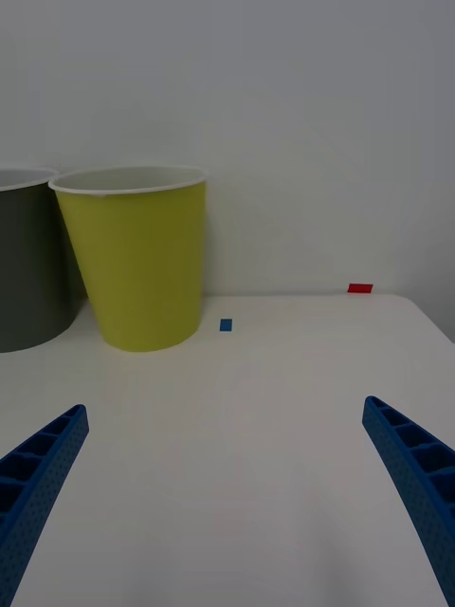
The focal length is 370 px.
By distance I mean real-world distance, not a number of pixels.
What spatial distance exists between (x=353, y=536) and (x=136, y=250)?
1.172ft

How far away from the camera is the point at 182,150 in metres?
0.56

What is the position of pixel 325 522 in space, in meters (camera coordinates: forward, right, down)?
(0.306, 0.085, 0.179)

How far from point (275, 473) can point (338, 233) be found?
16.44 inches

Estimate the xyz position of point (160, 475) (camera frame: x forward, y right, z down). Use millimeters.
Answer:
(349, -59, 160)

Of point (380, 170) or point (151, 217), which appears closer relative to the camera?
point (151, 217)

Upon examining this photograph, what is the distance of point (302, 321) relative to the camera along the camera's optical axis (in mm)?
596

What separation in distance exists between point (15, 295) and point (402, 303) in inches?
23.86

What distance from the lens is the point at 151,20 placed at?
0.48m

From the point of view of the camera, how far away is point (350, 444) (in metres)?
0.38

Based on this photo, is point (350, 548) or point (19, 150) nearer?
point (350, 548)

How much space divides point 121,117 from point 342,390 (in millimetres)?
487

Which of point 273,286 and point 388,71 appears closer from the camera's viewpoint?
point 388,71

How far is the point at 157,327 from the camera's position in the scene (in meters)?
0.51

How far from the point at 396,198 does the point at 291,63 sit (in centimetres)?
26.0

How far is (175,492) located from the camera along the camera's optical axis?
0.33m

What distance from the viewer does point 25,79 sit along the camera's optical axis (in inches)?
20.41

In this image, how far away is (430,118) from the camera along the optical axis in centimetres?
53.5

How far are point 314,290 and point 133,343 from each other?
0.34 metres

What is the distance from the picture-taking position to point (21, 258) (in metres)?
0.48

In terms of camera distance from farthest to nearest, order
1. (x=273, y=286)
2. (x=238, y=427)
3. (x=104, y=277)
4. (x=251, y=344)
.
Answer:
1. (x=273, y=286)
2. (x=251, y=344)
3. (x=104, y=277)
4. (x=238, y=427)

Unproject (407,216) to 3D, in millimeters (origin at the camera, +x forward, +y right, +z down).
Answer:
(607, 301, -147)

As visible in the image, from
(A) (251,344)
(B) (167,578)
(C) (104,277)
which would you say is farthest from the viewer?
(A) (251,344)
